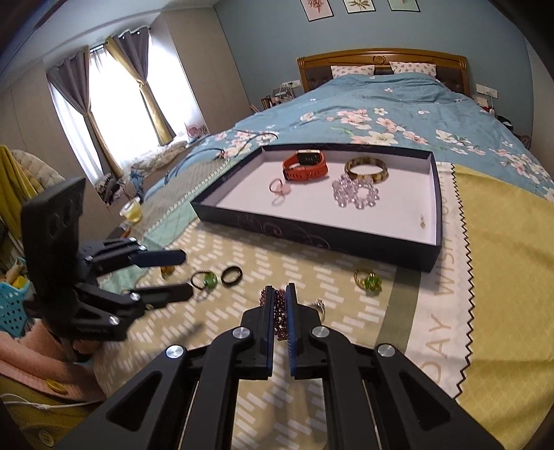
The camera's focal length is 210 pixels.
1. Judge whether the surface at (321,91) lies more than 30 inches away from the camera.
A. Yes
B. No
A
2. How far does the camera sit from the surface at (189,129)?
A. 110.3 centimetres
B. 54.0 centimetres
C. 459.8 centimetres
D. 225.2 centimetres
D
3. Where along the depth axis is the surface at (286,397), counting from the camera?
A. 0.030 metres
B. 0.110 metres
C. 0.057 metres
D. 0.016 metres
B
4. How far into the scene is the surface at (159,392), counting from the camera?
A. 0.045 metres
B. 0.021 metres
A
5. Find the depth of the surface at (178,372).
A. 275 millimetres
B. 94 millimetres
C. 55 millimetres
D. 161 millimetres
C
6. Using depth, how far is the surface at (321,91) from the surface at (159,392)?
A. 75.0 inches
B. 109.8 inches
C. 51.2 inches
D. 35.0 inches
A
